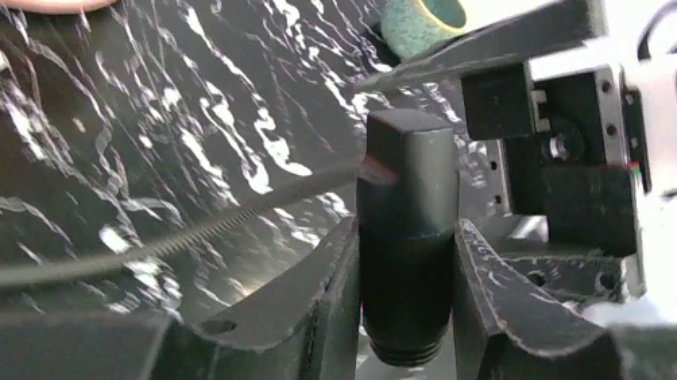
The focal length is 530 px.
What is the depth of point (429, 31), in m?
0.663
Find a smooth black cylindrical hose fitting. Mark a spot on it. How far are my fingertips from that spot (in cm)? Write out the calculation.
Where the fingertips would meet: pixel (405, 226), depth ≈ 14.9 cm
Smooth black cylindrical hose fitting: pixel (407, 174), depth ≈ 11.9 cm
Forward = object depth - fingertip depth = 11.9 - 14.9 = -3.0 cm
Right of the fingertips ≈ 0.1 cm
Down from the fingertips ≈ -1.6 cm
Straight-line distance = sqrt(forward^2 + right^2 + down^2) = sqrt((-3.0)^2 + 0.1^2 + (-1.6)^2) = 3.4 cm
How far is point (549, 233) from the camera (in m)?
0.265
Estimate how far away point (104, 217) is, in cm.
38.5
